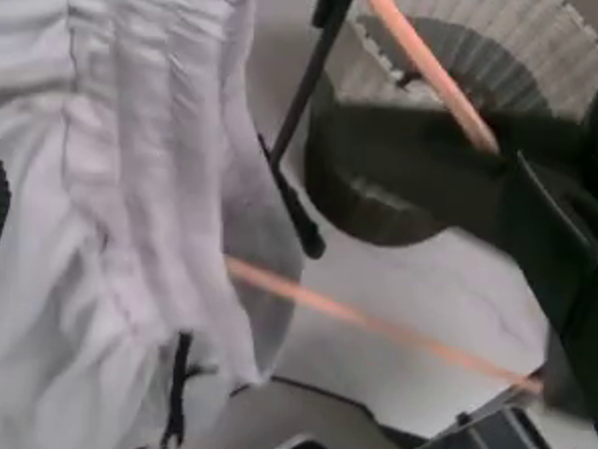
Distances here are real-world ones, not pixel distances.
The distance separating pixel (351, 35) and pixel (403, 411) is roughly 69 cm.
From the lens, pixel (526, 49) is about 124 cm away.
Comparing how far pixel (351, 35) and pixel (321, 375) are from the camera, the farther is pixel (321, 375).
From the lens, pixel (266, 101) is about 146 cm away.
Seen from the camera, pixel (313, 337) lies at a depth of 127 cm.
